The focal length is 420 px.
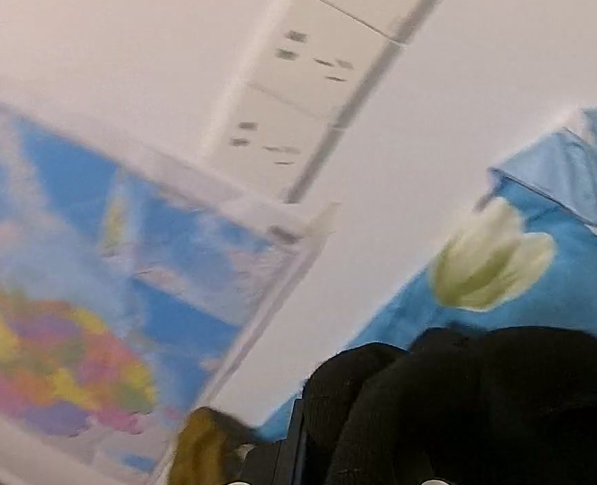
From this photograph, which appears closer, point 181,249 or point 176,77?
point 176,77

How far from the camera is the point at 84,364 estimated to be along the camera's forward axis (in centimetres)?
61.4

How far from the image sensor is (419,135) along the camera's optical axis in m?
0.327

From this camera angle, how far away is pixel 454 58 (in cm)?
28.3

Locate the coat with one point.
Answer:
[537,398]

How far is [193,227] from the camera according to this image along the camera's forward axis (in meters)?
0.417

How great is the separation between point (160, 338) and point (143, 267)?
0.415 feet

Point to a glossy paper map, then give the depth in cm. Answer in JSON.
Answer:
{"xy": [71, 288], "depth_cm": 50.2}

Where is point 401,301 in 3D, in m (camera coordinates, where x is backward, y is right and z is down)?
(-0.423, 0.106, 0.060)

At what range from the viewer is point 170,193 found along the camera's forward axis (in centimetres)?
39.6

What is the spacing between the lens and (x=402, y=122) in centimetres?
32.3

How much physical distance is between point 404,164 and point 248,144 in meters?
0.132

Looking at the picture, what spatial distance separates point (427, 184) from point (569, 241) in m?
0.137

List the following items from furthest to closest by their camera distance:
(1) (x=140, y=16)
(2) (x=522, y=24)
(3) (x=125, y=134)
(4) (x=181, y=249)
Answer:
(4) (x=181, y=249)
(3) (x=125, y=134)
(1) (x=140, y=16)
(2) (x=522, y=24)

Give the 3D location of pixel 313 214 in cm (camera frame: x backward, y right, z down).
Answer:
(-39.0, 1.4, -2.6)

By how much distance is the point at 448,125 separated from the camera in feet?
1.041

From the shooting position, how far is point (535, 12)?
0.244 m

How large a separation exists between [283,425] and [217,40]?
0.518m

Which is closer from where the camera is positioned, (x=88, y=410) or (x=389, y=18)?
(x=389, y=18)
